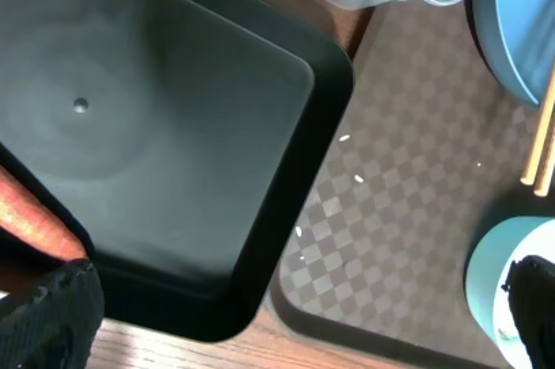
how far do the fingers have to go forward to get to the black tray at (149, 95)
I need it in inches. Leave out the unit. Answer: 6.8
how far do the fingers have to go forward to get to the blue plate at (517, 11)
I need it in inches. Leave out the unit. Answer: 11.1
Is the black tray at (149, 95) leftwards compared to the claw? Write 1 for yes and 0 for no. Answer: 1
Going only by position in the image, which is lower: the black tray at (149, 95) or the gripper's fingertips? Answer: the gripper's fingertips
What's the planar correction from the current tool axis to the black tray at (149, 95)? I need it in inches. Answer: left: 3.5, down: 1.1
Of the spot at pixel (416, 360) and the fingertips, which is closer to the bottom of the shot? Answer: the spot at pixel (416, 360)
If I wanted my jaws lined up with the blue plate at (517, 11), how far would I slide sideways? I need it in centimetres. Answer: right: 17.1
